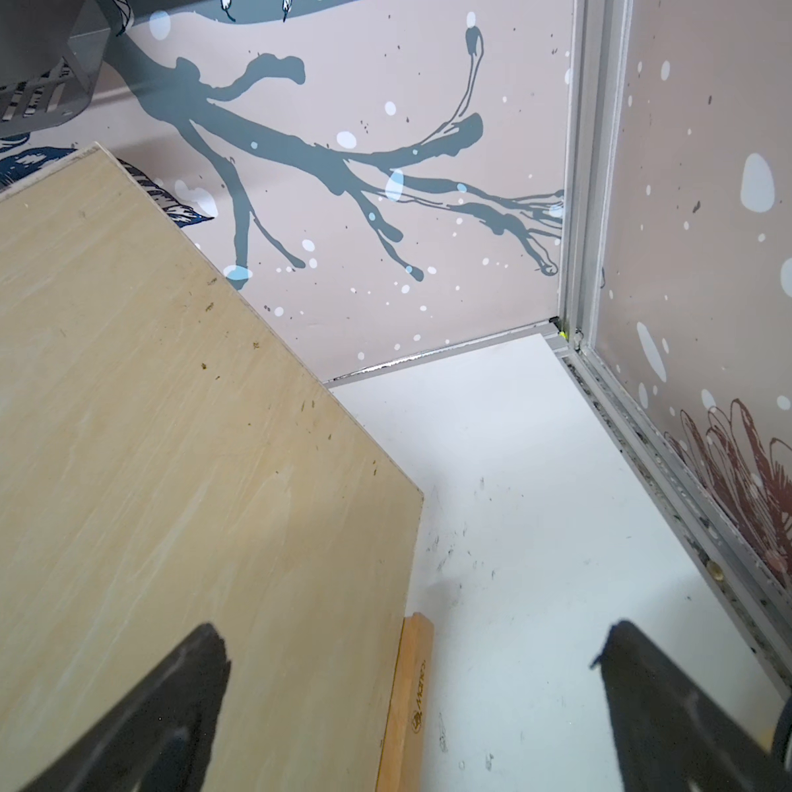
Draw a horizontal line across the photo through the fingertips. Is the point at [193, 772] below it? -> yes
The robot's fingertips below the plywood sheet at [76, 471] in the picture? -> yes
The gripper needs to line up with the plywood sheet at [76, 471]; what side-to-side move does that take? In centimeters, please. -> left: 13.0
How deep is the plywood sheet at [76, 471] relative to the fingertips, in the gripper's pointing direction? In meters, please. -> 0.075
